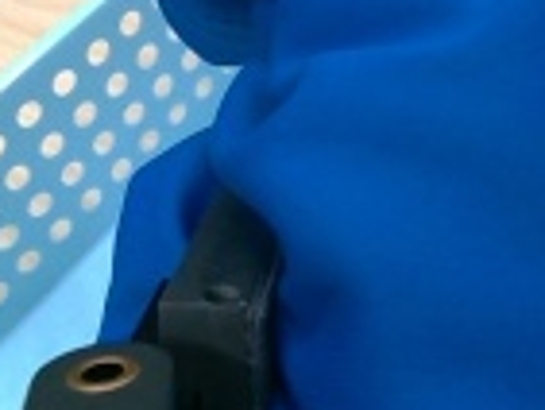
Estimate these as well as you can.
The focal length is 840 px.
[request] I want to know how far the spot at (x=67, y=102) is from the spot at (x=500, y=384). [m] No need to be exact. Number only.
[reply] 0.24
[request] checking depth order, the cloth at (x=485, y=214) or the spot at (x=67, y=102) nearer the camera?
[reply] cloth at (x=485, y=214)
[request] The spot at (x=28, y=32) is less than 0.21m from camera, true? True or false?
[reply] False.
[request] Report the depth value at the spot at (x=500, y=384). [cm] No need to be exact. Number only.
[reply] 6
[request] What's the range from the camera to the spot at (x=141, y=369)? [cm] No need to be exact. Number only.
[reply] 7
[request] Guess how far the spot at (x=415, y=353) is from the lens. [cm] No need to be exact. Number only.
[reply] 6
